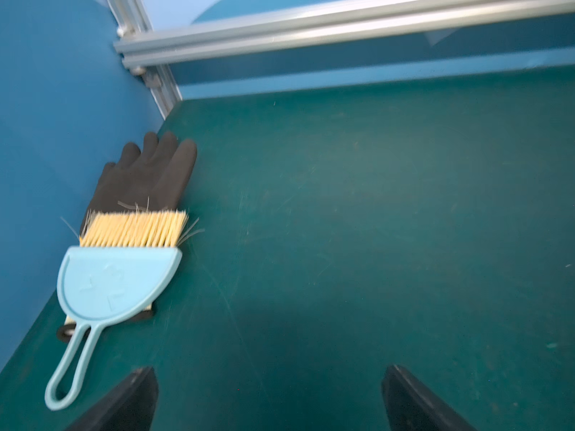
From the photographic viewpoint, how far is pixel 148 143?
29.2 centimetres

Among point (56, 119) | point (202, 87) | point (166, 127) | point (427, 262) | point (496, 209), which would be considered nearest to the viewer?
point (427, 262)

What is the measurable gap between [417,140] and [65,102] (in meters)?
0.386

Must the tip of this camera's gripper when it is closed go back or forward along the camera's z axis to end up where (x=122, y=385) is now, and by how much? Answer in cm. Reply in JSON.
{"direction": "back", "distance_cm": 2.0}

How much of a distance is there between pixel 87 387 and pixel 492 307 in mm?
287

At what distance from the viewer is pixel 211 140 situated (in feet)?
1.032

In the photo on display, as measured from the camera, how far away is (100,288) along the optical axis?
0.187 metres

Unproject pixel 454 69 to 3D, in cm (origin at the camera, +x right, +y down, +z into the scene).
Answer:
(21.8, -17.9, 34.3)

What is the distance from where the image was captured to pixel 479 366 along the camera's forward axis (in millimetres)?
150

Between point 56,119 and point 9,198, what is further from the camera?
point 56,119

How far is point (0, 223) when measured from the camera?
19.9cm

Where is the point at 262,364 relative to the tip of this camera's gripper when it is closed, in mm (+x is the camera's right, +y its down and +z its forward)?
(-10, 40, 65)

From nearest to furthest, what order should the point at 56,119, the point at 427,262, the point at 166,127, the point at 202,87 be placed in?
the point at 427,262
the point at 56,119
the point at 166,127
the point at 202,87

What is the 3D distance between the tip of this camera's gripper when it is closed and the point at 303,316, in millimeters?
85

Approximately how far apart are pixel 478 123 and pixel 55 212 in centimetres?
46.1

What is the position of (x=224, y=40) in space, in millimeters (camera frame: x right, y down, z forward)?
(-84, -214, 319)

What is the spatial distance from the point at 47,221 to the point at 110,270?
0.378 feet

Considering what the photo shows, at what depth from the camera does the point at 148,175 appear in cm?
26.1

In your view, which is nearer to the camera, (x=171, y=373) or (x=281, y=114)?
(x=171, y=373)

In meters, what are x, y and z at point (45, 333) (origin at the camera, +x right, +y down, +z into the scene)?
(-0.206, 0.093, 0.185)

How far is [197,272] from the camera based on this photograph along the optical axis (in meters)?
0.203

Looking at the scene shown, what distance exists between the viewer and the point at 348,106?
0.323 m

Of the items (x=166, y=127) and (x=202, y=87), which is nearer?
(x=166, y=127)

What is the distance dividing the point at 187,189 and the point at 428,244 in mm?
240

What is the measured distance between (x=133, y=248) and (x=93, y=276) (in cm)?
4.0

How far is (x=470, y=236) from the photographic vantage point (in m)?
0.200

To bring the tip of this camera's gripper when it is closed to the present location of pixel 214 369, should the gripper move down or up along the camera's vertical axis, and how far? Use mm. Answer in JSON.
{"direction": "down", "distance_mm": 45}
